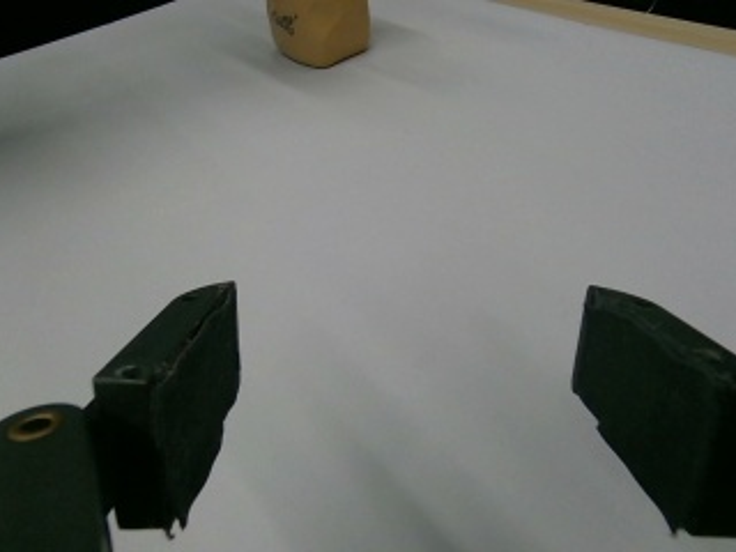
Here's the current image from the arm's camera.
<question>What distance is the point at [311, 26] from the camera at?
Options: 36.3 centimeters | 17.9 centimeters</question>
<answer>36.3 centimeters</answer>
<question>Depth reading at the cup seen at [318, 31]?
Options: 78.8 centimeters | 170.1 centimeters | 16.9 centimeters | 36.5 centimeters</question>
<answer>36.5 centimeters</answer>
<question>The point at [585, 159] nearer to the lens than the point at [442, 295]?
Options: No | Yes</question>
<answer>No</answer>
